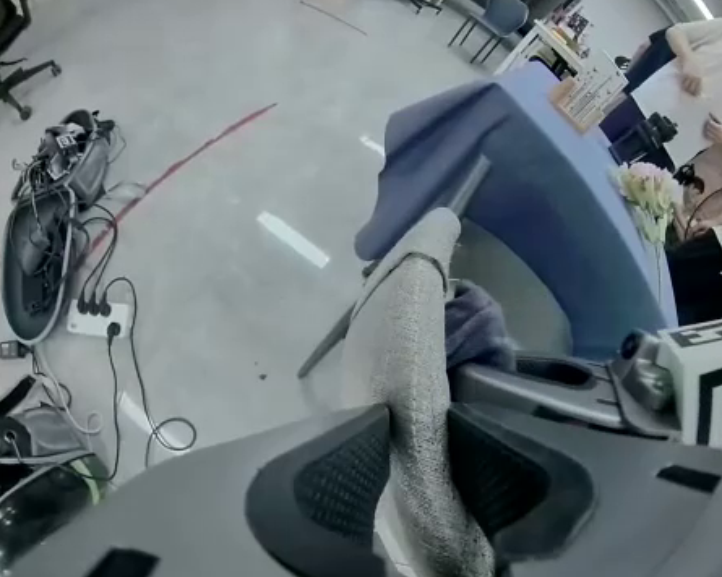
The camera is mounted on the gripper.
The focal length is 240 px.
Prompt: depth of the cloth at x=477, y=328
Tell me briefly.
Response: 5.4 inches, roughly.

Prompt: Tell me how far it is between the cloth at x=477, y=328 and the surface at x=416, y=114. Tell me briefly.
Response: Best guess: 11.6 inches.

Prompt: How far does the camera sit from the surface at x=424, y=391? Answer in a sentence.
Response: It's roughly 3.7 inches from the lens.

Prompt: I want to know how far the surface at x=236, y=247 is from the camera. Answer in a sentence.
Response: I'd say 28.7 inches.

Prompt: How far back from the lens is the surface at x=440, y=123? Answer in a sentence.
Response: It's about 10.8 inches away.

